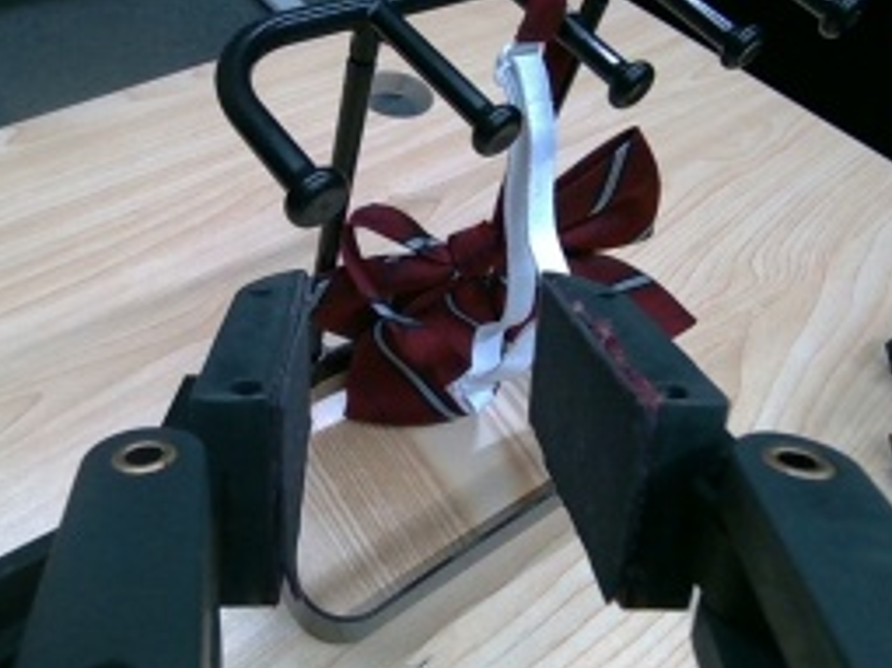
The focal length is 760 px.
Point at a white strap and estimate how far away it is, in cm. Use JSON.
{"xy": [533, 243], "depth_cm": 20.5}
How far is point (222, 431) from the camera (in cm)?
7.4
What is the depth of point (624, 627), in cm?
28.6
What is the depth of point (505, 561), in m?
0.298
